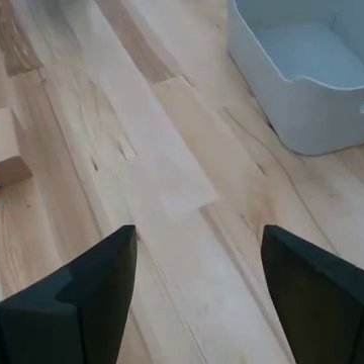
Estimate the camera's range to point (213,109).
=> It's roughly 31.7 cm from the lens.
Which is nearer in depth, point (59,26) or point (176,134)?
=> Point (176,134), I think.
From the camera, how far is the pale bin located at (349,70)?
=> About 34.2 cm from the camera.
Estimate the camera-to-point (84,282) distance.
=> Its depth is about 6.6 cm.
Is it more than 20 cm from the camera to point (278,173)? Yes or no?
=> yes
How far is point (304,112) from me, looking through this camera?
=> Around 24.6 cm.
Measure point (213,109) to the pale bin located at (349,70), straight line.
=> I'd say 15.0 cm.
